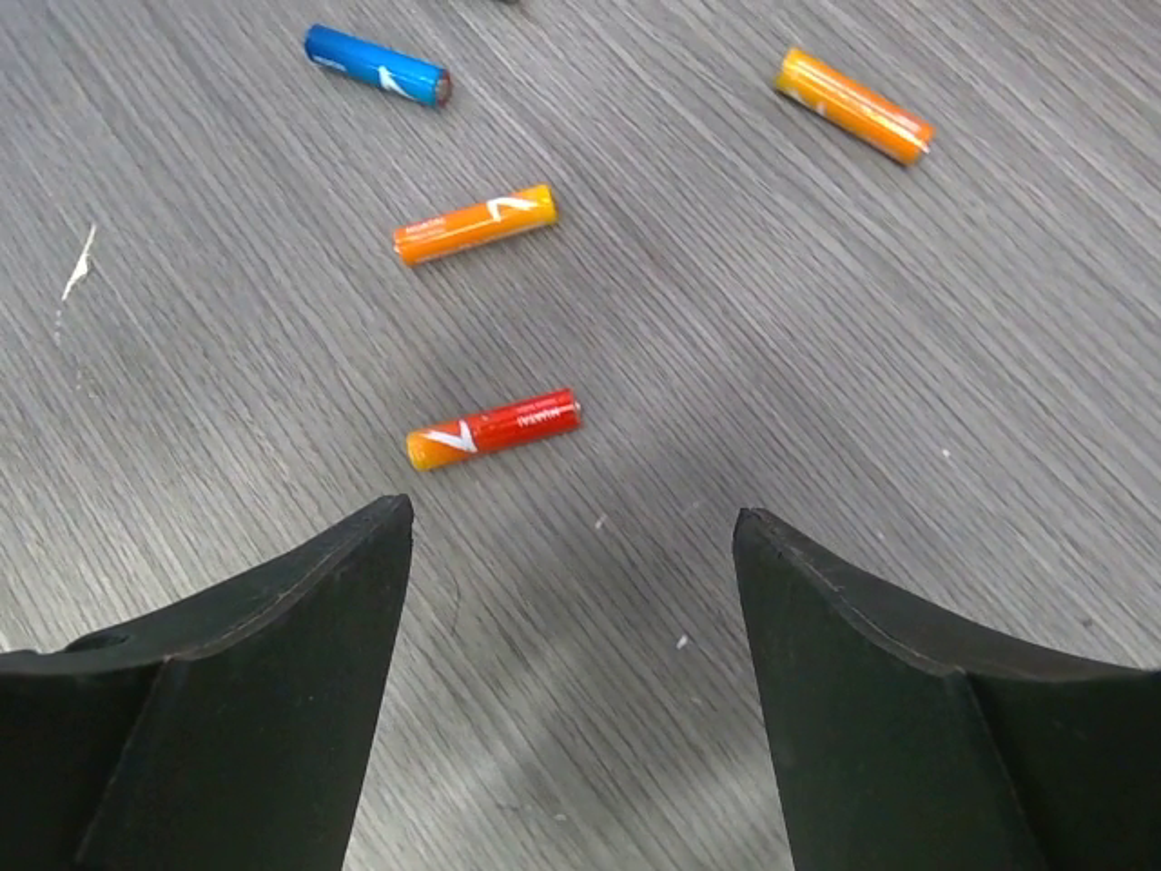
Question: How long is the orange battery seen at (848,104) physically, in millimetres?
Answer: 43 millimetres

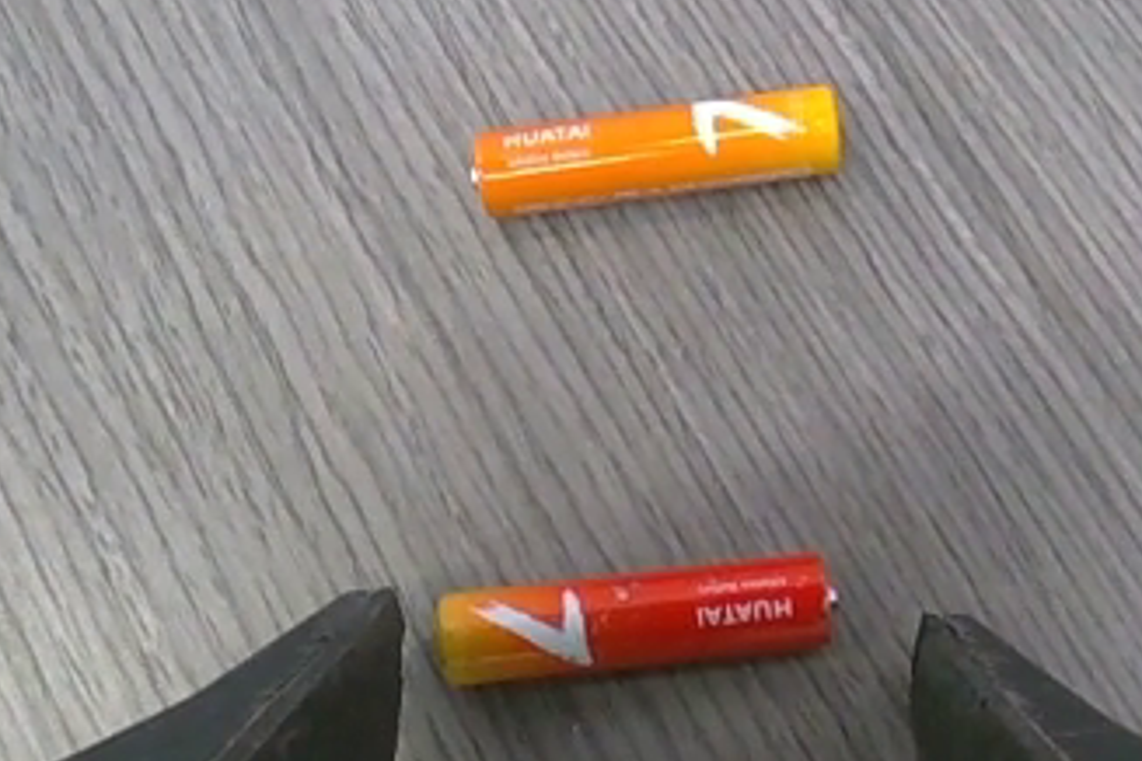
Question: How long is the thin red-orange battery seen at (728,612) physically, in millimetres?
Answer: 43 millimetres

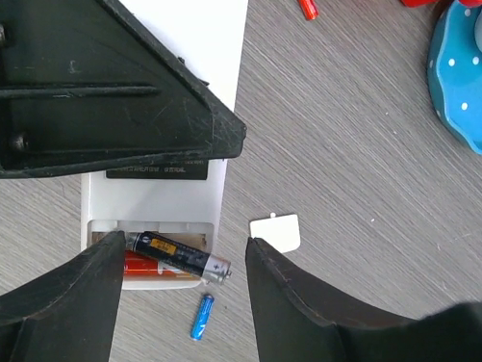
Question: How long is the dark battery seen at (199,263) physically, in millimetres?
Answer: 43 millimetres

